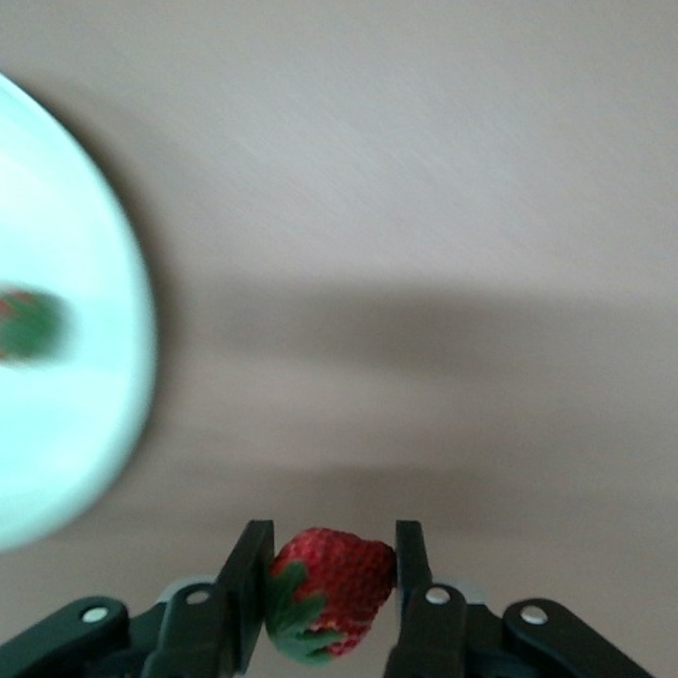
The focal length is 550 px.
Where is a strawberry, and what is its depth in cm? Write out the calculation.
Location: (328, 589)
Edges: (268, 583), (377, 611)
Apparent size = √((377 - 268)² + (611 - 583)²) = 113 px
Actual size ≈ 2.8 cm
Distance = focal length · actual size / apparent size = 550 · 2.8 / 113 = 13.6 cm
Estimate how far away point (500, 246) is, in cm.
21.0
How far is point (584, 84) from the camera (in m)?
0.197
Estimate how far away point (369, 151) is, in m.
0.206
